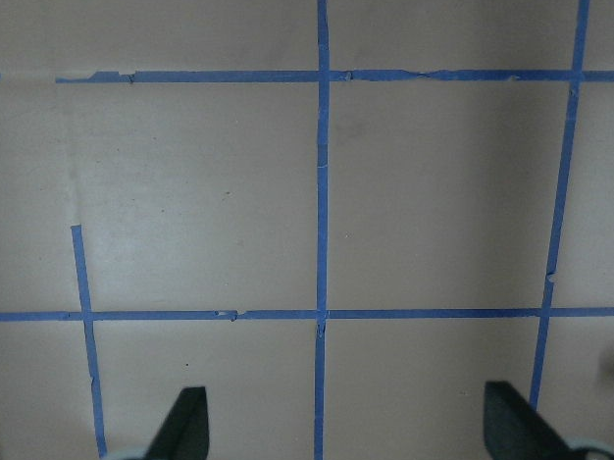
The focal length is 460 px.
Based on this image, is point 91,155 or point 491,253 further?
point 491,253

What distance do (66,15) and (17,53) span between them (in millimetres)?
58

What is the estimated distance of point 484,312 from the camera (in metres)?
0.483

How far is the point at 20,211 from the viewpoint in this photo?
0.447 meters

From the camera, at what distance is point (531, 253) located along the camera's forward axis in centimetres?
46.8

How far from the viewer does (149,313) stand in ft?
1.559

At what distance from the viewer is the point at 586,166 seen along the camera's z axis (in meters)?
0.445

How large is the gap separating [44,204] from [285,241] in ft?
0.783

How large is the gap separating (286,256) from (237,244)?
0.051 meters

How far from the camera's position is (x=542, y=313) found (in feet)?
1.592

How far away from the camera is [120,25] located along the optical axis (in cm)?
40.8

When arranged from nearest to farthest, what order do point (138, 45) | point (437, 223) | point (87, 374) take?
point (138, 45), point (437, 223), point (87, 374)

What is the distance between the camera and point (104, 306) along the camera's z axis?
0.472 m

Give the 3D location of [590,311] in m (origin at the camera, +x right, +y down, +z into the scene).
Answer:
(0.304, 0.087, 0.485)

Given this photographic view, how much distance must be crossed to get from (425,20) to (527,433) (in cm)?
38.3

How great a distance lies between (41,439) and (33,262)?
0.213 m

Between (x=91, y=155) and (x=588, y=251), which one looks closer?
(x=91, y=155)

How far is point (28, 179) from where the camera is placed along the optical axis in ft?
1.442

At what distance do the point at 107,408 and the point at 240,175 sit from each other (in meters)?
0.302

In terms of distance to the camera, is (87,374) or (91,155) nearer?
(91,155)

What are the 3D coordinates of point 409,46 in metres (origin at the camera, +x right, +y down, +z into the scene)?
(0.093, -0.167, 0.415)

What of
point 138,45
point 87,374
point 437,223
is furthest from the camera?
point 87,374

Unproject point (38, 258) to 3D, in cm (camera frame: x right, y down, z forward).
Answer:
(-27.0, 2.9, 45.8)
